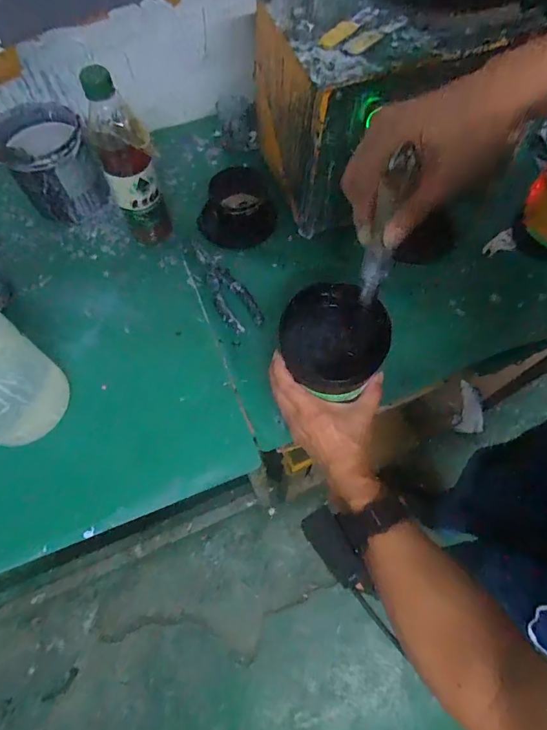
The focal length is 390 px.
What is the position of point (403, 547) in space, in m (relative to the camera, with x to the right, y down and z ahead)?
(0.120, 0.169, 0.357)

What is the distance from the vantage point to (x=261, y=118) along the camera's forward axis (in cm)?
65.6

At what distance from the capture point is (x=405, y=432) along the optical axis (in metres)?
0.619

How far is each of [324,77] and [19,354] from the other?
1.415 ft

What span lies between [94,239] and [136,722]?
48.27 inches

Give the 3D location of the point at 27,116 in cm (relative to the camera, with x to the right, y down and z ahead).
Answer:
(-36.2, -36.4, 58.3)

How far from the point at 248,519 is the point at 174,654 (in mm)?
416

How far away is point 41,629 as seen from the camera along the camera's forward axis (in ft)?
3.442

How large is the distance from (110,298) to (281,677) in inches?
41.97

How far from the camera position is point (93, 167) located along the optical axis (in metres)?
0.583

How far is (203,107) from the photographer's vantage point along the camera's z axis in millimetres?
761

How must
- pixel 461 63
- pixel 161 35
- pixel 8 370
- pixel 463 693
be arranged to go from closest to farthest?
pixel 463 693
pixel 8 370
pixel 461 63
pixel 161 35

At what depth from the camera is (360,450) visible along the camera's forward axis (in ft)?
1.366

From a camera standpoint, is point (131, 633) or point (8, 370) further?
point (131, 633)

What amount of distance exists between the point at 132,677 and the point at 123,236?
1.167 metres

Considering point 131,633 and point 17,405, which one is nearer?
point 17,405

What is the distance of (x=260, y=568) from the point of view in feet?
3.714

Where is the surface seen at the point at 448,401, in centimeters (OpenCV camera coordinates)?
(27.4, 5.9, 61.5)

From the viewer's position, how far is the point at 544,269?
60.1 centimetres

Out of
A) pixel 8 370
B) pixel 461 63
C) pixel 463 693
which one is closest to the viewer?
pixel 463 693

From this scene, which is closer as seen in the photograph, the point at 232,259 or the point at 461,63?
the point at 461,63

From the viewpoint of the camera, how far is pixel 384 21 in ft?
1.525

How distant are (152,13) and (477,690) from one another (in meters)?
0.909
